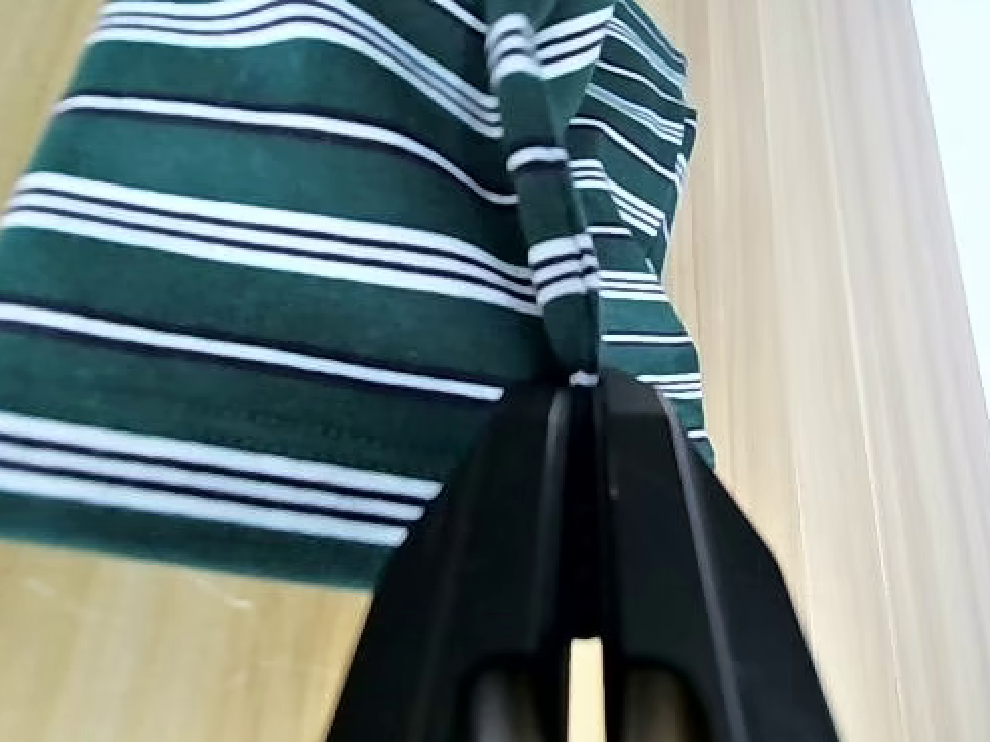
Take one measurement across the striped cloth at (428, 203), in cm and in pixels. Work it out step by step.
Real span: about 20.5 cm
Opposite edges: (11, 203), (676, 203)
Span in pixels = 676 - 11 = 665 px
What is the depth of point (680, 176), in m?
0.26
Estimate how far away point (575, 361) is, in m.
0.09
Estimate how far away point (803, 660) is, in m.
0.06
